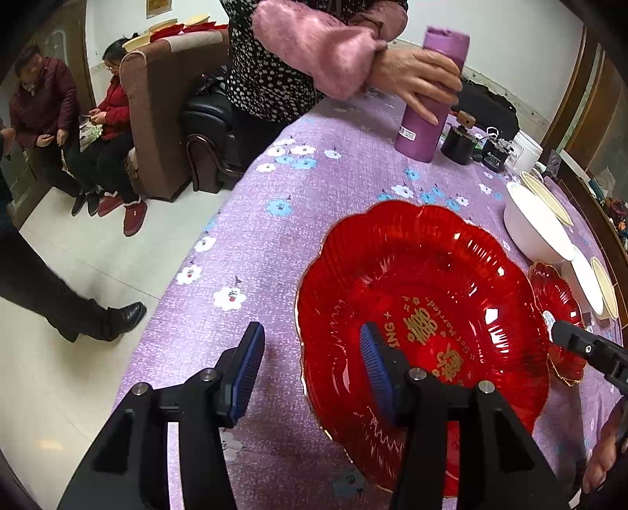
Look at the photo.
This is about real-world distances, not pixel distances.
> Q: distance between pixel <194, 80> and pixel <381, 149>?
1198 millimetres
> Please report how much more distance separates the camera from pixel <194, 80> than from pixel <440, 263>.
682 millimetres
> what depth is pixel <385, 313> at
165 millimetres
